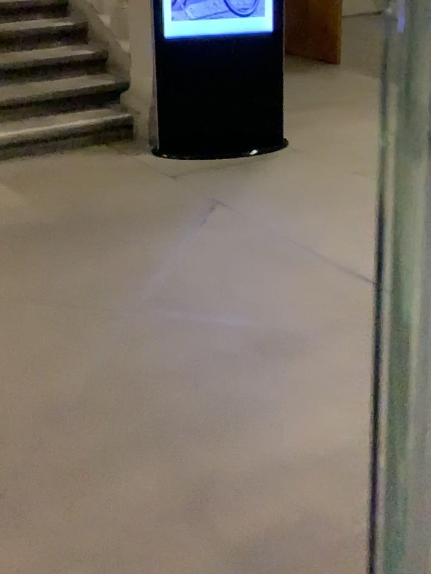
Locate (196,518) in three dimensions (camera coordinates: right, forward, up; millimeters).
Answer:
(-47, 2508, -565)

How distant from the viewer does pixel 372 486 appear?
257 centimetres

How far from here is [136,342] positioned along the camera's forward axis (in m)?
3.38

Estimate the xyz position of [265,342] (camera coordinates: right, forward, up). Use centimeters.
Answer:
(17, 337, -19)

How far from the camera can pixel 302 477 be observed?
2.66m

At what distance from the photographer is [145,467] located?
2.71 meters

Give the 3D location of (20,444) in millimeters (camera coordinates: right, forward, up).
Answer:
(-545, 2817, -436)

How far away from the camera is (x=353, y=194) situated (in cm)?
465

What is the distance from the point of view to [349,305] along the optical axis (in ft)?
11.8

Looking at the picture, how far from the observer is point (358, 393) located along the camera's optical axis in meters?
3.02

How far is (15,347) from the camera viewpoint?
11.0 feet

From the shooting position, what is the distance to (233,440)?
9.29 ft
